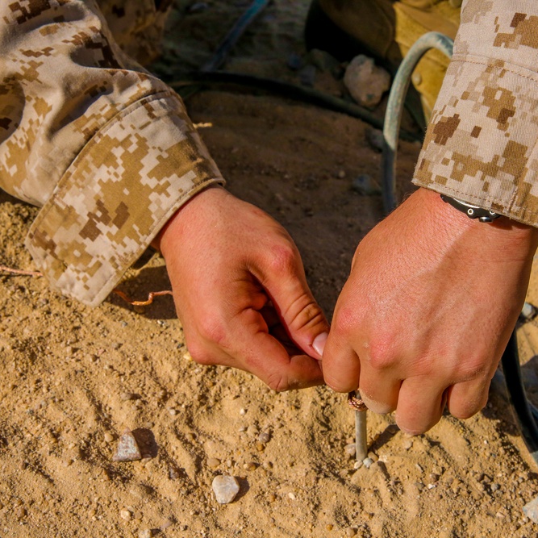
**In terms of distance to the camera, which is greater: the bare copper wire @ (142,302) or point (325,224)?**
point (325,224)

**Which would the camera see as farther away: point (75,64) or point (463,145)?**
point (75,64)

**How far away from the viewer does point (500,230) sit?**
about 42.0 cm

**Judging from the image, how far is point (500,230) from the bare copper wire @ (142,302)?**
about 21.2 cm

